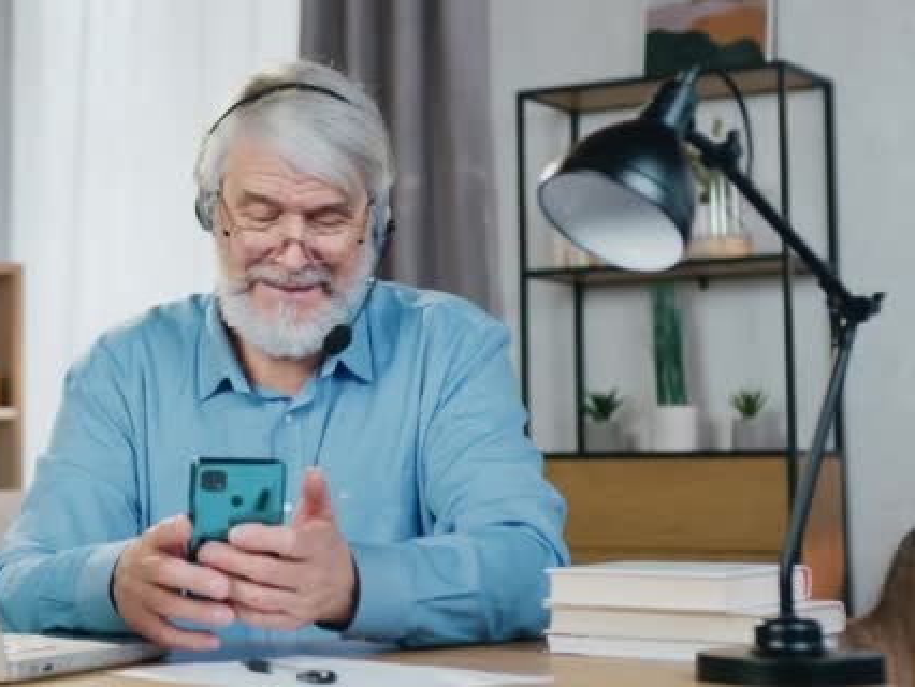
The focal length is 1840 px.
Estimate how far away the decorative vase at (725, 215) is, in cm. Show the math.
Endpoints: (718, 173), (718, 258)
Real size ≈ 18.0 cm
Size in the image = 258 - 173 = 85 px
Depth = focal length * real size / size in the image = 1840 * 18.0 / 85 = 389.6 cm
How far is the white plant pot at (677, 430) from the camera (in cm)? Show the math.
Endpoints: (649, 430), (699, 430)
Real size ≈ 10.7 cm
Size in the image = 699 - 649 = 50 px
Depth = focal length * real size / size in the image = 1840 * 10.7 / 50 = 393.8 cm
